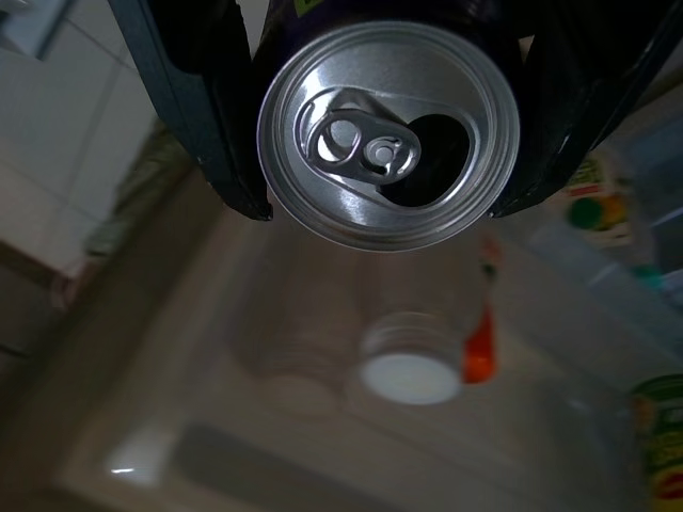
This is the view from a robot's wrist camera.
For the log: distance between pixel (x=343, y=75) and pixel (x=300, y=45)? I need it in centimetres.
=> roughly 0.9 cm
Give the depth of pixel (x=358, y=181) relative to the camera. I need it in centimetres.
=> roughly 9.0 cm
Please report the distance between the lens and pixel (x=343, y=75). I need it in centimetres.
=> roughly 7.6 cm
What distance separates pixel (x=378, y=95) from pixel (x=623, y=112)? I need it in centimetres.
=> roughly 4.2 cm
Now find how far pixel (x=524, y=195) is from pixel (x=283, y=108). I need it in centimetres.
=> roughly 5.4 cm
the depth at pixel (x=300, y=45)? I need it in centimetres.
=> roughly 7.2 cm
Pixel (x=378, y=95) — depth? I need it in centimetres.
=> roughly 7.8 cm
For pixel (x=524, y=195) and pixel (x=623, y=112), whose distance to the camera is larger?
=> pixel (x=524, y=195)
